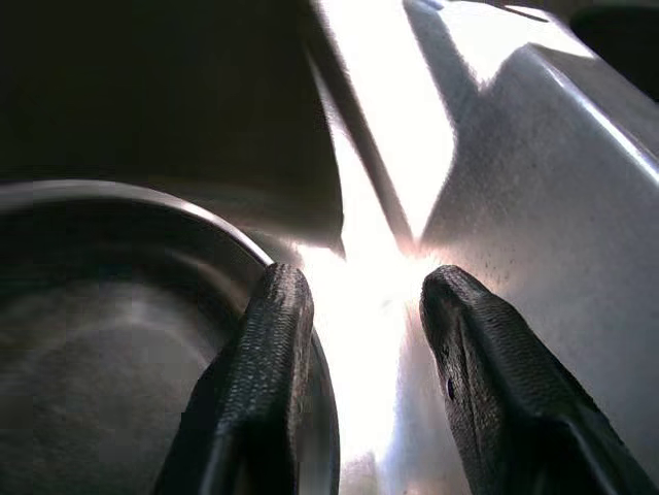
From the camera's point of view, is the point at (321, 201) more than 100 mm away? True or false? true
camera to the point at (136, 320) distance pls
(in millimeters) It's 159 mm away.
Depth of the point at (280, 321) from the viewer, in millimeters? About 74 mm from the camera.
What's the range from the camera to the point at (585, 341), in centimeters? It's about 12.2 cm away.
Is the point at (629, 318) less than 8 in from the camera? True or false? true
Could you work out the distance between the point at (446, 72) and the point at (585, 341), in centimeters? roughly 13.9 cm
